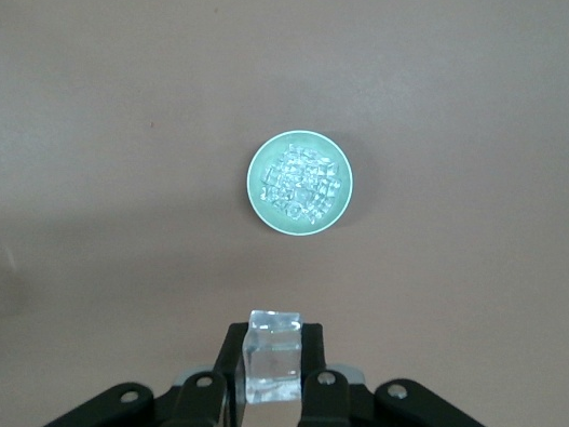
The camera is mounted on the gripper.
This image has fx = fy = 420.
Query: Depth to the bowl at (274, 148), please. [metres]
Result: It's roughly 0.548 m from the lens.
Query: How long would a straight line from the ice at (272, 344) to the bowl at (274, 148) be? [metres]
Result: I'd say 0.426 m.
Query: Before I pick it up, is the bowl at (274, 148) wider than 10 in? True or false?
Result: false
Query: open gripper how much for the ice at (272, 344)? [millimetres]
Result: 19 mm, roughly.
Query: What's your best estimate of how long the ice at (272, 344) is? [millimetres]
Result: That's around 31 mm.
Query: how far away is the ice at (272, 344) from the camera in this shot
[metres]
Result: Looks like 0.137 m.
